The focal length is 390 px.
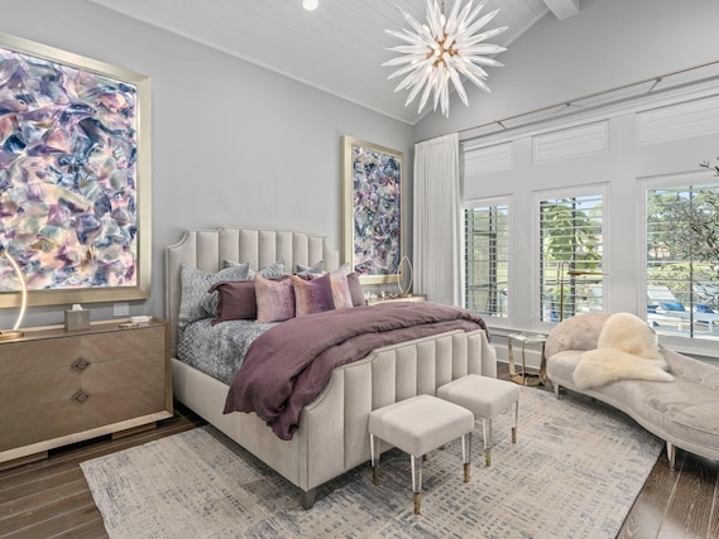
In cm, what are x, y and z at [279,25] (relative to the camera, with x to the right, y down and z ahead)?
(-78, -241, 387)

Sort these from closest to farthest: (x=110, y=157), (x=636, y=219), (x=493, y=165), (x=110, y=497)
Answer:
(x=110, y=497) < (x=110, y=157) < (x=636, y=219) < (x=493, y=165)

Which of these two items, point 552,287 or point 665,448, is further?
point 552,287

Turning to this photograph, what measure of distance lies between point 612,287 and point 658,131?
62.1 inches

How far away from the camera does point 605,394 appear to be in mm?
2984

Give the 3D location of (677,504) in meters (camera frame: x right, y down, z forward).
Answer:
(1.70, 1.25, 2.01)

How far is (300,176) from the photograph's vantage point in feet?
15.1

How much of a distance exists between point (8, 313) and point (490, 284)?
189 inches

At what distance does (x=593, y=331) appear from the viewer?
355 cm

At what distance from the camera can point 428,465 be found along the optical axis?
2.43m

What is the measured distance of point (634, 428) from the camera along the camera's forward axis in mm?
2909

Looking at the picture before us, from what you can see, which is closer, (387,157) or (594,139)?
(594,139)

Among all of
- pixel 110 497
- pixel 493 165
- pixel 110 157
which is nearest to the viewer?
pixel 110 497

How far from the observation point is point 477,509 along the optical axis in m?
1.98

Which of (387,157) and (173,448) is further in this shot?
(387,157)

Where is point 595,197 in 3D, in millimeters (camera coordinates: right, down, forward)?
(2570, -782, 4127)

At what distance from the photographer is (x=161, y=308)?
357 centimetres

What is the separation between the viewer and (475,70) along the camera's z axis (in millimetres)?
2684

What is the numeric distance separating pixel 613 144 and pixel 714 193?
1.01 metres

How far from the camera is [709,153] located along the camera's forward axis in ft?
11.1

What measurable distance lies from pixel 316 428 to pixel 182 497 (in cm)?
87

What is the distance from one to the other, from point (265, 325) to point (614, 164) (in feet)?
12.6

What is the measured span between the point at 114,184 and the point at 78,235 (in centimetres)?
49
